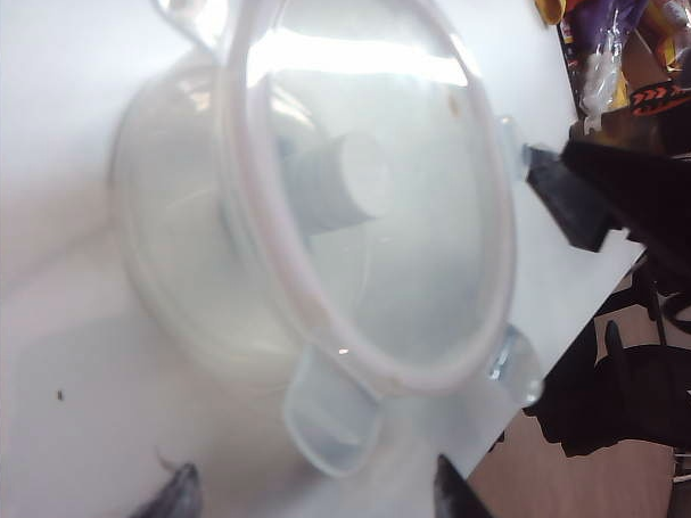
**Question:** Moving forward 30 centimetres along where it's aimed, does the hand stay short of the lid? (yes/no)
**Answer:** No

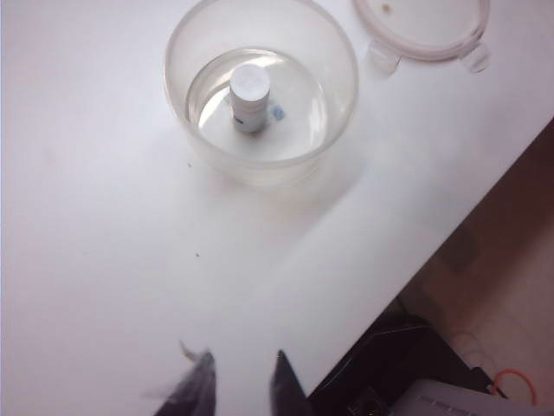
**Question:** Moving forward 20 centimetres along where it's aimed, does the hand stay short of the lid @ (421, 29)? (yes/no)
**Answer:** Yes

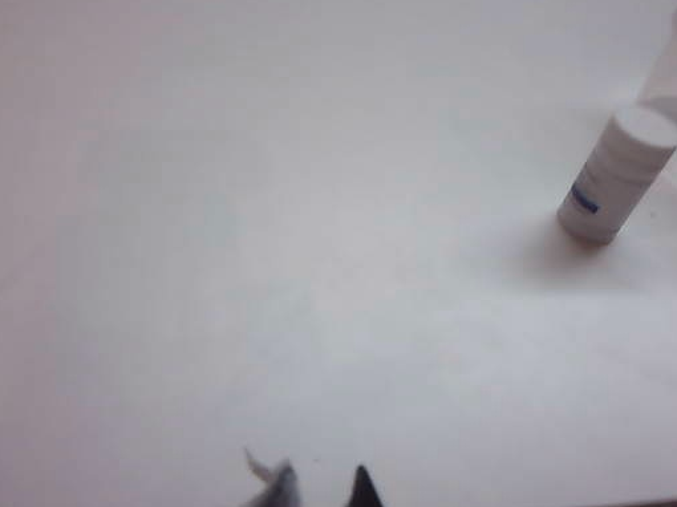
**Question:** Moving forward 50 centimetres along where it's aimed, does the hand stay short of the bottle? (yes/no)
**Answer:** No

